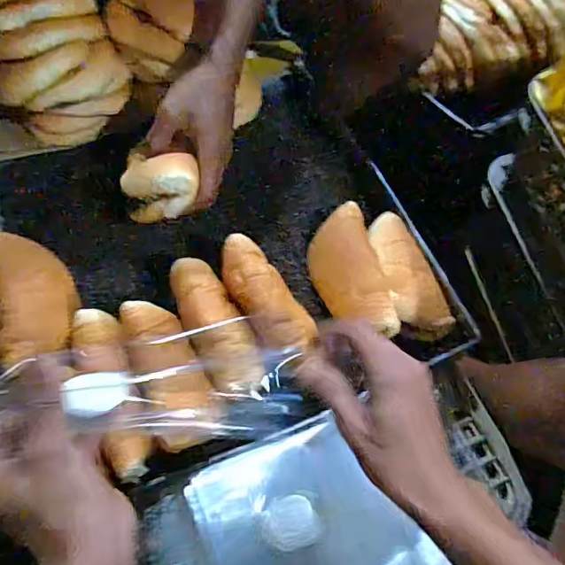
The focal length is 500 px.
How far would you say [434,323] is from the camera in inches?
21.03

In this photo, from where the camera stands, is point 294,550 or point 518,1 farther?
point 518,1

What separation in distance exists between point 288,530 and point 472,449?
222 millimetres

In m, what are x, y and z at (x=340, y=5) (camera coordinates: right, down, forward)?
(0.071, -0.341, 0.621)

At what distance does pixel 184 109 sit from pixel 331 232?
194 millimetres

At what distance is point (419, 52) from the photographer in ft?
2.040

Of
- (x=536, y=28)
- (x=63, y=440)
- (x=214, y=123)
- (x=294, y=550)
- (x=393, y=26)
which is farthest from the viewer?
(x=536, y=28)

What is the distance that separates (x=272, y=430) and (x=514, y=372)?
10.89 inches

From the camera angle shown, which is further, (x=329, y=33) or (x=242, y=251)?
(x=329, y=33)

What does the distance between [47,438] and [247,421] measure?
0.204m

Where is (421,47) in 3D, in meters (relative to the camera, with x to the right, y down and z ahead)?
(0.171, -0.288, 0.618)

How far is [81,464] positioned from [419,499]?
0.203 metres

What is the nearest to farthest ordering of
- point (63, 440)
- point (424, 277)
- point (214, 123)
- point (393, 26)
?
point (63, 440)
point (214, 123)
point (424, 277)
point (393, 26)

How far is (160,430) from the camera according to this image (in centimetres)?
44.9

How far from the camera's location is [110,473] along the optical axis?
16.77 inches

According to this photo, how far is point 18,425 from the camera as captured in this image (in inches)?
11.52

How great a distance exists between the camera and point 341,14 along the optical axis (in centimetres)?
62.7

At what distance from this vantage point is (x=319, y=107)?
0.695 metres

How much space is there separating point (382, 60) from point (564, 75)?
220mm

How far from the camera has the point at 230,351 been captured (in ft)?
1.554

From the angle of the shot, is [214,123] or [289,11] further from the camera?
[289,11]

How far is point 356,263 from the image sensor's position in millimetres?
519

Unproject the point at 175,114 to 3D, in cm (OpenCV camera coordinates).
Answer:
(-10.0, -15.8, 47.4)
